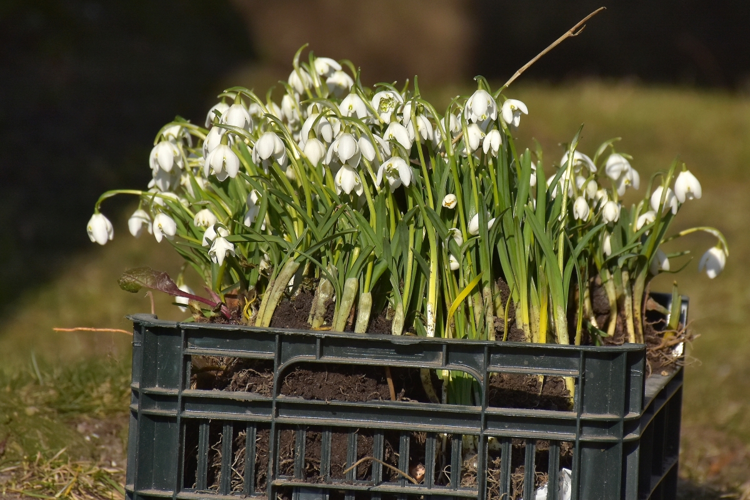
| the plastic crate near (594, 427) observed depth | 75.6 cm. |
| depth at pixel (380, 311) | 85.8 cm. |
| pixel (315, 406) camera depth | 76.6 cm. |
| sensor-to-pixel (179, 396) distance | 76.2 cm. |
